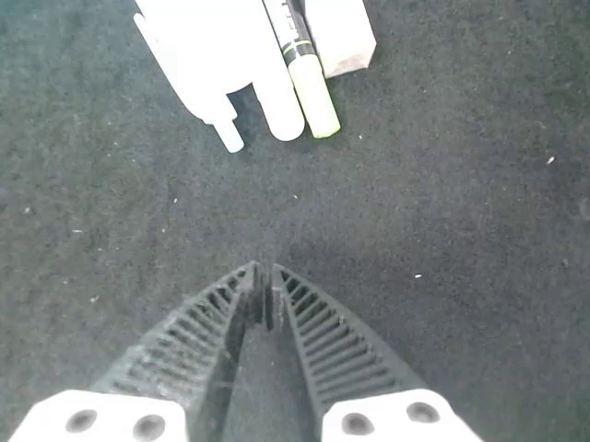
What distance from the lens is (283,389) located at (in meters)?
0.158

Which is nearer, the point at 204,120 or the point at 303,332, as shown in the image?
the point at 303,332

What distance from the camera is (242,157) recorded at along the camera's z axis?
0.549ft

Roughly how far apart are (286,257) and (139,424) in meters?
0.094

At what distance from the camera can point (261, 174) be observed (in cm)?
16.6

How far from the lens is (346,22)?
0.157 meters

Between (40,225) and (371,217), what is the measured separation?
0.435 feet

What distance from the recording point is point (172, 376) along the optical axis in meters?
0.089

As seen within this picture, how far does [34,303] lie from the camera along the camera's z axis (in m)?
0.165

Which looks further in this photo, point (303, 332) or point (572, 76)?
point (572, 76)

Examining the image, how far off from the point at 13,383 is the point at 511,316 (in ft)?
0.639

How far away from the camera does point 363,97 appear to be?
6.58 inches

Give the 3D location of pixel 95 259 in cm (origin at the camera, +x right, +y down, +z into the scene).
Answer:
(-8.2, 1.5, 16.6)

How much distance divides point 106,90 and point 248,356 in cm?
12.1

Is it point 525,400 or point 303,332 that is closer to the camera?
point 303,332

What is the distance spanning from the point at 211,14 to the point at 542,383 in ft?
0.612

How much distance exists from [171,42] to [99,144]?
0.050 meters

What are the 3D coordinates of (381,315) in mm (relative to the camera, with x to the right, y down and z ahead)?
(30, 36, 159)

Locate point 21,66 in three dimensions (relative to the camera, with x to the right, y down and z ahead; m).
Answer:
(-0.116, -0.064, 0.172)

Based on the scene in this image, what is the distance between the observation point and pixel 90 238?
166mm

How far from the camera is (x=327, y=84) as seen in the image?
0.169 m
